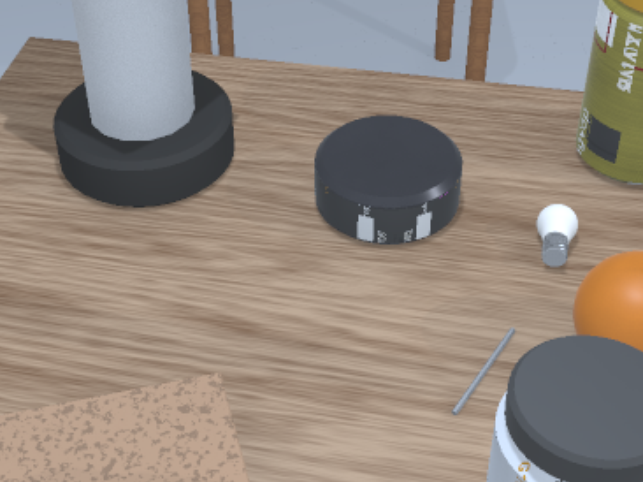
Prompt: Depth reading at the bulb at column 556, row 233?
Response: 25.6 inches from the camera.

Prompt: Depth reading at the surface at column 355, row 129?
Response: 27.4 inches from the camera.

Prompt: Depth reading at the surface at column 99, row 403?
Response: 21.8 inches from the camera.

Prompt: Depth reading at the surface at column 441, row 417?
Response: 22.7 inches from the camera.

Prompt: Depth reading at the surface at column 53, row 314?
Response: 24.8 inches from the camera.

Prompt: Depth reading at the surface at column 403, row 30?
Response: 84.4 inches from the camera.

